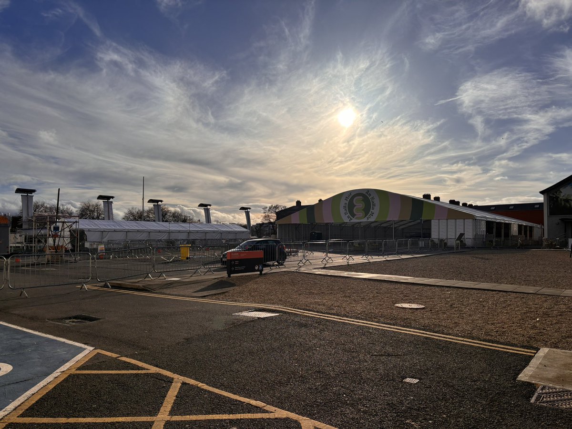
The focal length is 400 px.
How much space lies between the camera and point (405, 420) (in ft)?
13.7

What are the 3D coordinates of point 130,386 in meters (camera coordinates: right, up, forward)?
(-1.98, -2.19, 5.09)

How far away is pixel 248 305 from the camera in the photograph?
36.2 feet

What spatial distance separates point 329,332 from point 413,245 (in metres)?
32.9

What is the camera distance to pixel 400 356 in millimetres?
6344

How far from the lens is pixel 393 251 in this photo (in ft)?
116

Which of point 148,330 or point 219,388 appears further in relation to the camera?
point 148,330

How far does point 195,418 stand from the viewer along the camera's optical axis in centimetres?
419

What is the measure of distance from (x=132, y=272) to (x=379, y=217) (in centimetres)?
3239

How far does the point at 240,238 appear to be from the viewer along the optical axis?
6738cm

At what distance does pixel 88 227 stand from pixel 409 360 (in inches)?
1757

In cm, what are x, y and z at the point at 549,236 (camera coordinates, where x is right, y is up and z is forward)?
(3655, -300, 5547)

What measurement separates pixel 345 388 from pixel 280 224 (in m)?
53.3

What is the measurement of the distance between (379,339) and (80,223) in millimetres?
44489

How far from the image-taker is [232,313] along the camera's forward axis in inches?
388

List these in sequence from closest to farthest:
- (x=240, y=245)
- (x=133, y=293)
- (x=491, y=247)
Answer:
(x=133, y=293) < (x=240, y=245) < (x=491, y=247)

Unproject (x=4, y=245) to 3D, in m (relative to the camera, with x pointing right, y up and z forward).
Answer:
(-22.49, -2.45, 31.94)

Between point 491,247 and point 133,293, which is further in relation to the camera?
point 491,247

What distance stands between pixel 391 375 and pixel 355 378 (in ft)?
1.73

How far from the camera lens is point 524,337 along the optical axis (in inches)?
297

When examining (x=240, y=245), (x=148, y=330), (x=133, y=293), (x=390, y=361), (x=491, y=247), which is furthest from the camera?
(x=491, y=247)

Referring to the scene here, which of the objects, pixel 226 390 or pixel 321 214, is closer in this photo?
pixel 226 390

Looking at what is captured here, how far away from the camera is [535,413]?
169 inches
